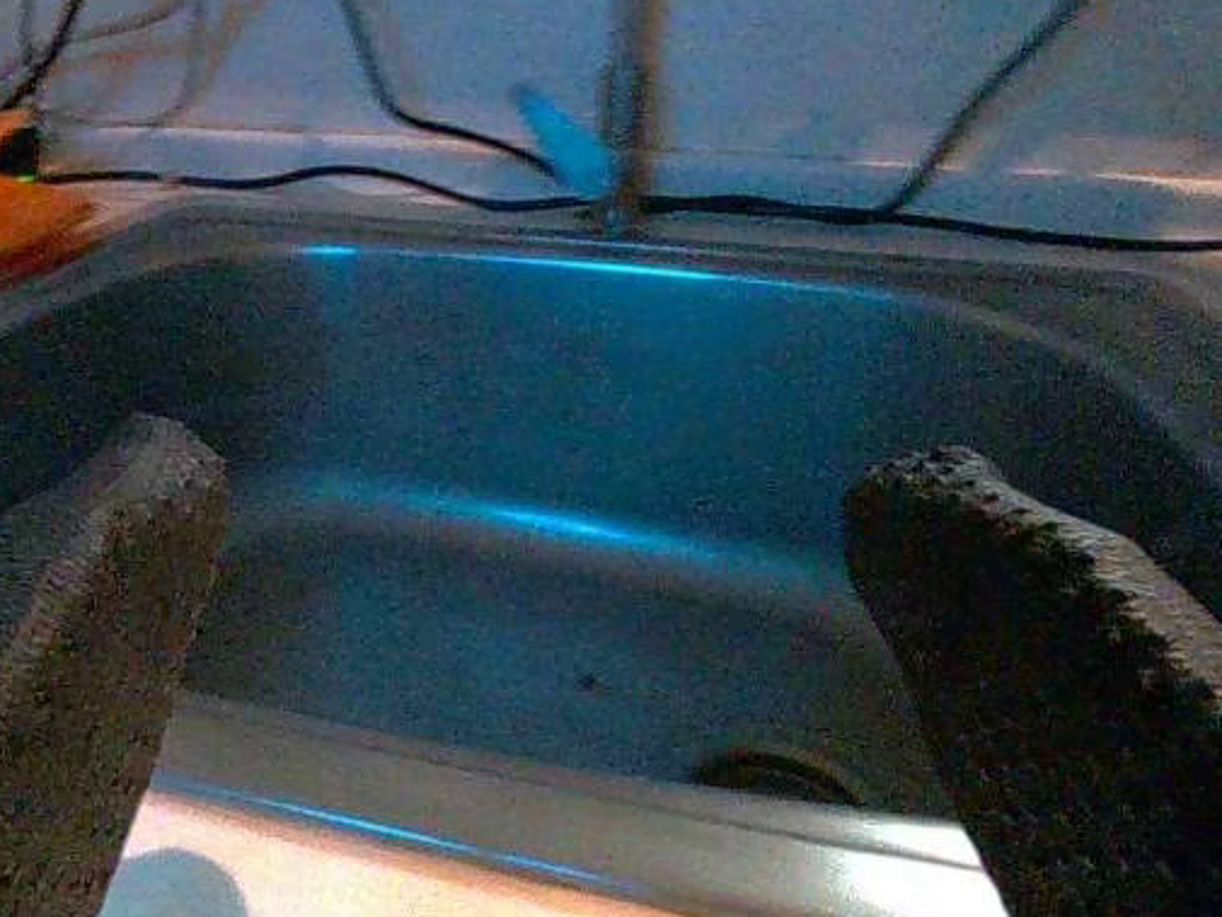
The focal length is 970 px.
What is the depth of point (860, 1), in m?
0.485
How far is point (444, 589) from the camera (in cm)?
51.0
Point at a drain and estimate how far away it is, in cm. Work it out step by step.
Location: (748, 770)
Endpoints: (704, 764), (843, 785)
Size in the image = √((843 − 704)² + (785 − 764)²) = 141 px
Real size ≈ 5.7 cm
Depth = focal length × real size ÷ size in the image = 970 × 5.7 ÷ 141 = 39.2 cm
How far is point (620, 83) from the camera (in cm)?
49.1
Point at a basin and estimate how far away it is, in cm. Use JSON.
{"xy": [538, 625], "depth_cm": 48.5}
